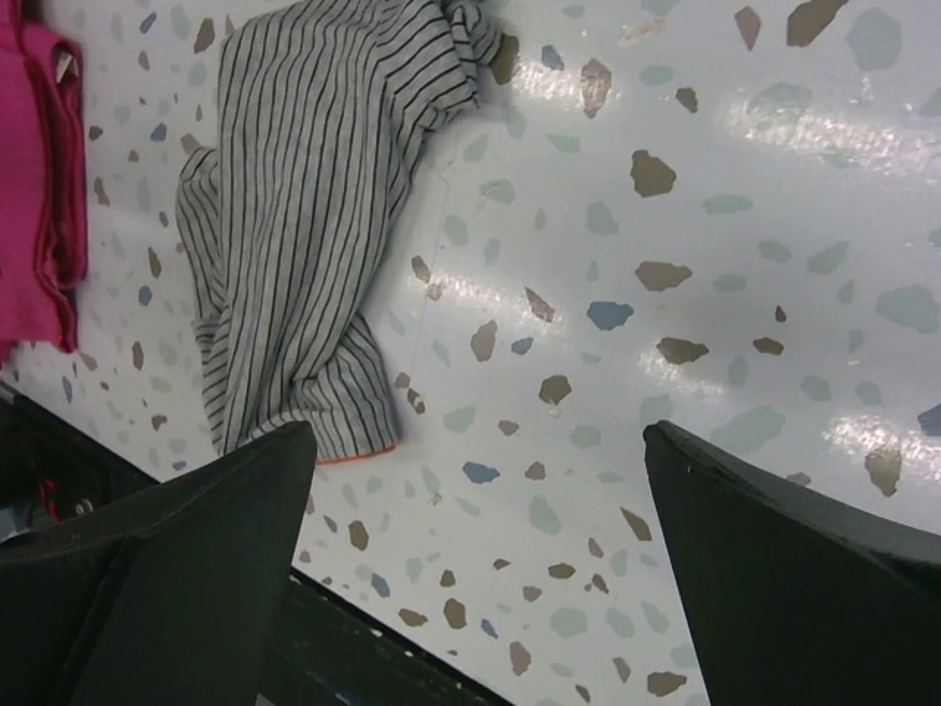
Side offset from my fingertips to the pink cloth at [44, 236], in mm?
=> Left by 285 mm.
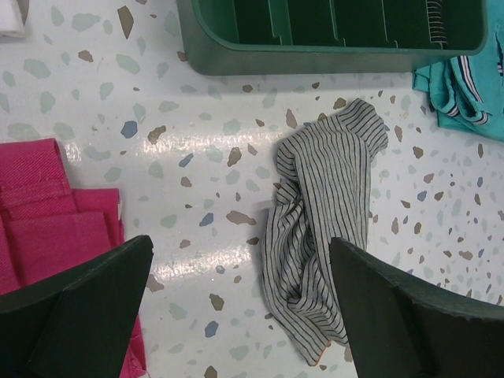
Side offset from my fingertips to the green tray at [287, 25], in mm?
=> Right by 42 mm.
